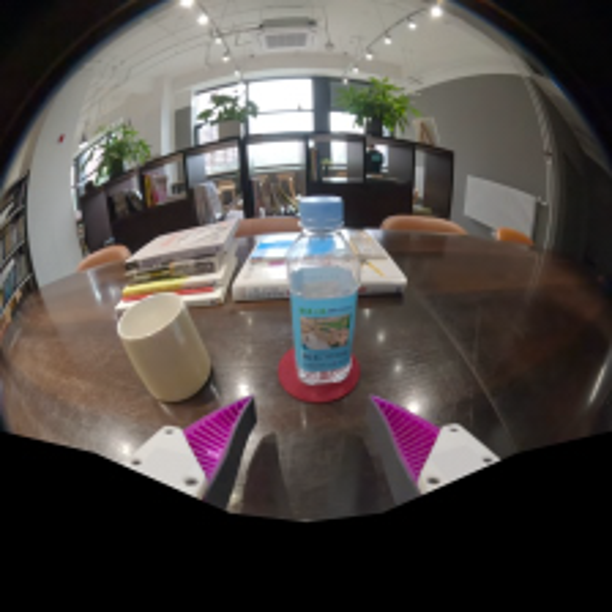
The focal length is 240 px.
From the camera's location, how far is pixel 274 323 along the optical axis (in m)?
0.327

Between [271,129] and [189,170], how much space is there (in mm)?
4678

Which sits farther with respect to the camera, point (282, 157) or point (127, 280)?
point (282, 157)

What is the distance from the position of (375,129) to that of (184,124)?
17.895ft

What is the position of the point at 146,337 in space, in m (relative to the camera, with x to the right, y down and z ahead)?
(-0.137, 0.028, 0.170)

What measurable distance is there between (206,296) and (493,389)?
432 millimetres

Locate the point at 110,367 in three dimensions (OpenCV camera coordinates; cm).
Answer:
(-28.3, 9.0, 24.5)

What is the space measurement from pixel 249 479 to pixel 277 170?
5.432 metres

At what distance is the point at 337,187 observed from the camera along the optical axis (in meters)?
1.339

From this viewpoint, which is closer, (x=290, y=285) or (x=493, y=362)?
(x=290, y=285)

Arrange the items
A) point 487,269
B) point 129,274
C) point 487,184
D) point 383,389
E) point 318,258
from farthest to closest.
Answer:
point 487,184
point 487,269
point 129,274
point 383,389
point 318,258

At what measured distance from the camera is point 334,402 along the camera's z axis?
0.217 metres

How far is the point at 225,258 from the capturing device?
16.99 inches

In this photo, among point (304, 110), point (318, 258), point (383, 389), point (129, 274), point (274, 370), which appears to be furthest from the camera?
point (304, 110)

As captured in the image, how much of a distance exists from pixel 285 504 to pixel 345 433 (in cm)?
8.4

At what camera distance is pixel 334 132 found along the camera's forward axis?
1210mm

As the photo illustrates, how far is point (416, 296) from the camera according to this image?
14.73 inches

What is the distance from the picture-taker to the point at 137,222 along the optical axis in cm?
129.1

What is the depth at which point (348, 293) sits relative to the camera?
0.178 metres

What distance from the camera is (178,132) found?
4.012 metres

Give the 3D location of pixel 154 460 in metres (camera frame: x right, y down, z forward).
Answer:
(-0.062, 0.063, 0.065)

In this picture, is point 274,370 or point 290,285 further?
point 274,370

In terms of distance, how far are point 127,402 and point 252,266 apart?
30.8 cm
